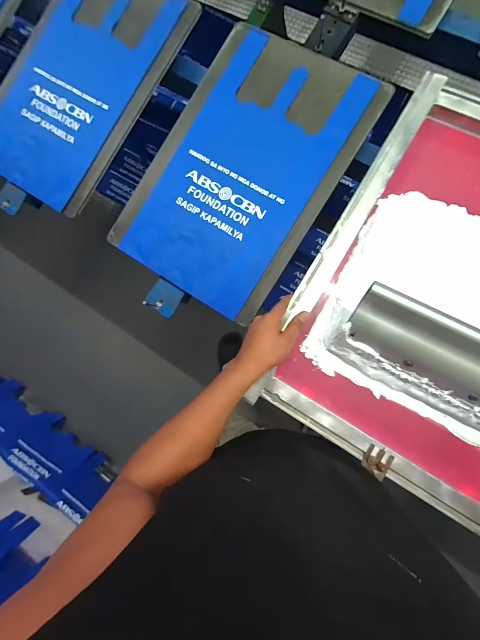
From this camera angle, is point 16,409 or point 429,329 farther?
point 16,409

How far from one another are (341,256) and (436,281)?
0.185 meters

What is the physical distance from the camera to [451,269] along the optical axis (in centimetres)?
50.0

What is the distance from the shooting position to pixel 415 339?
0.393m

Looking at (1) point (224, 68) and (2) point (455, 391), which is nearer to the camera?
(2) point (455, 391)

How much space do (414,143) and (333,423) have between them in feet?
1.698

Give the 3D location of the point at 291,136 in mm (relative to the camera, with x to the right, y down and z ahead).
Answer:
(114, -411, 624)

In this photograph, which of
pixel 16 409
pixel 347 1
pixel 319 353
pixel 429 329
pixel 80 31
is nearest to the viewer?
pixel 429 329

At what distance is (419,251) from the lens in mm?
503

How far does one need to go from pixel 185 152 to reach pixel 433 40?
0.609 meters

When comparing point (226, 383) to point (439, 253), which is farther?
point (439, 253)

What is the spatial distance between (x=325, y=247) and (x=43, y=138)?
0.770 meters

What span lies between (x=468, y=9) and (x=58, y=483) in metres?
1.988

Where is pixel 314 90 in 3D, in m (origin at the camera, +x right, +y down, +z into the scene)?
(0.164, -0.505, 0.614)

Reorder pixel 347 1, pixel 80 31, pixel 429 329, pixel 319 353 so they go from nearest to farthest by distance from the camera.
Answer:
pixel 429 329, pixel 319 353, pixel 347 1, pixel 80 31

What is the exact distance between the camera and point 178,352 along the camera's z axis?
5.516ft

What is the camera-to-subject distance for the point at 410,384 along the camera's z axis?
0.440 m

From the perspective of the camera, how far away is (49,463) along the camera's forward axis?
4.151 feet

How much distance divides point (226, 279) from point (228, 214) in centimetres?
14.7

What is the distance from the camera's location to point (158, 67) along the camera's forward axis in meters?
0.684

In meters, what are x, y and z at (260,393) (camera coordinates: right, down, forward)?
(0.034, 0.123, 0.465)

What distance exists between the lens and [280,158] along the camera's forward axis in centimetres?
62.2

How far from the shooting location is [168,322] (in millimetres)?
1649
